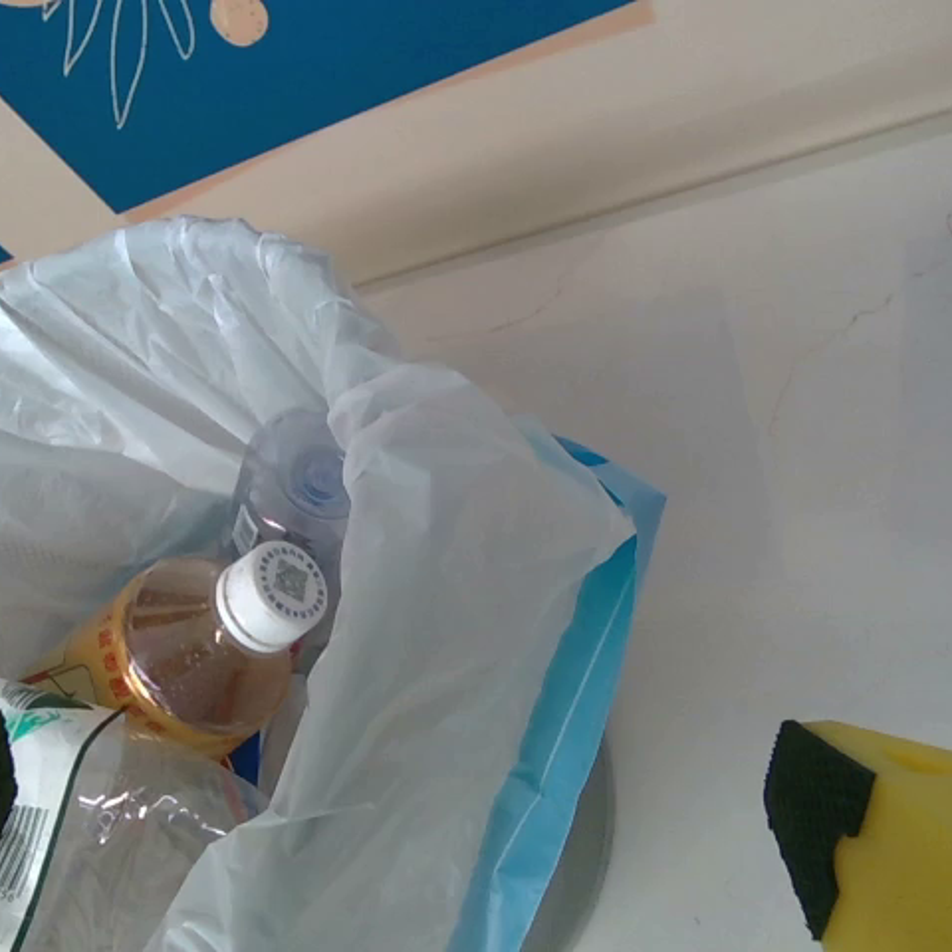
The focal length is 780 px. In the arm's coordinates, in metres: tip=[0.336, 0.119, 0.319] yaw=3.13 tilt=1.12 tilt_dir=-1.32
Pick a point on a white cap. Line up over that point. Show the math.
White cap: at (278, 594)
Spot straight below the gripper: (725, 924)
Offset right in the image: about -0.084 m
Offset up in the image: about 0.075 m
Image right, in the arm's axes = (cos(yaw), sin(yaw)) = (cos(3.13), sin(3.13)) = (-1.000, 0.012)
Image up, in the arm's axes = (-sin(yaw), cos(yaw)) = (-0.012, -1.000)
Move = offset right * image right + offset up * image up = -0.084 * (-1.000, 0.012) + 0.075 * (-0.012, -1.000) = (0.083, -0.076) m
New position = tip + move = (0.336, 0.119) + (0.083, -0.076) = (0.419, 0.043) m
Distance to move = sqrt(0.083^2 + (-0.076)^2) = 0.113 m
Already lined up (within 0.02 m)? 0.113 >= 0.02, so no
